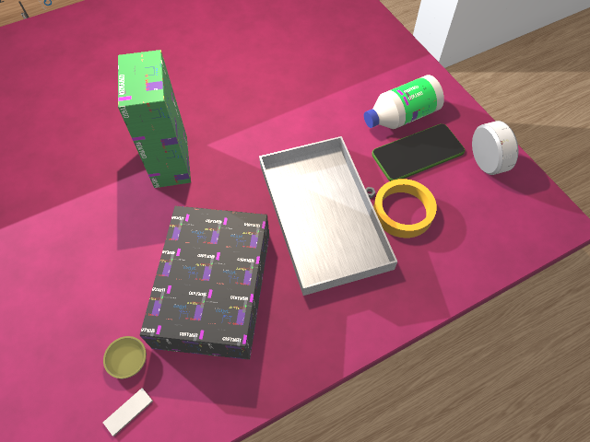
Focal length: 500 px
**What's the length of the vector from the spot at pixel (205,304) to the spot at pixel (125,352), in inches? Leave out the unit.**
6

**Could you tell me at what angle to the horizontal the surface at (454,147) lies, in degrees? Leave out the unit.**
0

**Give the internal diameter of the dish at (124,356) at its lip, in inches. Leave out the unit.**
2

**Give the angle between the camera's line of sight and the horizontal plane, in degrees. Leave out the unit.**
60

